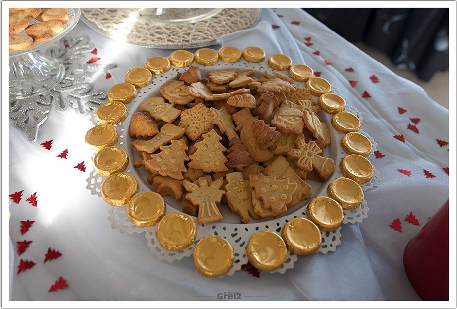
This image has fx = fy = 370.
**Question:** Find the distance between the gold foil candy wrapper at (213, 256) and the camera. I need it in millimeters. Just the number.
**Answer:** 369

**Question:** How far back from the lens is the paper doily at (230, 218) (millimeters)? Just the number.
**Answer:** 415

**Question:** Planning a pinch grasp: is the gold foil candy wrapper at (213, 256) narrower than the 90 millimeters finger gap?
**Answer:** Yes

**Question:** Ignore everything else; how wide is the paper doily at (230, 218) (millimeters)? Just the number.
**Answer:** 302

